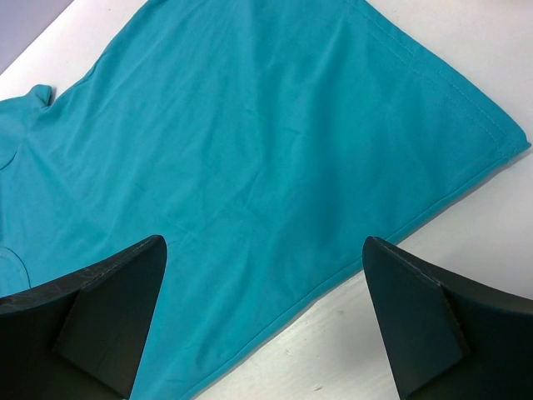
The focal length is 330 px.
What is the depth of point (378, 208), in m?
0.25
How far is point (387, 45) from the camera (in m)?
0.28
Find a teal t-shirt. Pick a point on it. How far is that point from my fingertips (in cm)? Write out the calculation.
Where the fingertips would meet: pixel (258, 240), depth: about 14.9 cm
Teal t-shirt: pixel (265, 135), depth: about 30.7 cm
Forward = object depth - fingertip depth = 30.7 - 14.9 = 15.8 cm
Right of the fingertips: about 0.3 cm
Down from the fingertips: about -7.8 cm
Distance = sqrt(forward^2 + right^2 + down^2) = sqrt(15.8^2 + 0.3^2 + (-7.8)^2) = 17.6 cm
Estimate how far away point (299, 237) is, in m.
0.27
